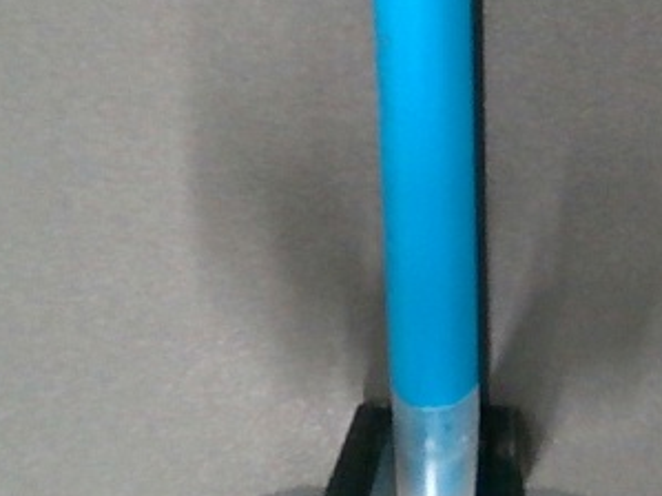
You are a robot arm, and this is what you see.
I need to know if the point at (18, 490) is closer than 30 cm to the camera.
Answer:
yep
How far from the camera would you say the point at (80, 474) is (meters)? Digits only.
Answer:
0.176
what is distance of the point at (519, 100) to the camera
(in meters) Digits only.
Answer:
0.140
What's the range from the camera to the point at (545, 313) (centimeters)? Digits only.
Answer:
15.0
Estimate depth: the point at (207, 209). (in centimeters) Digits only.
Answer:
15.5
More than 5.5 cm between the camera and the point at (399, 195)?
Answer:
yep
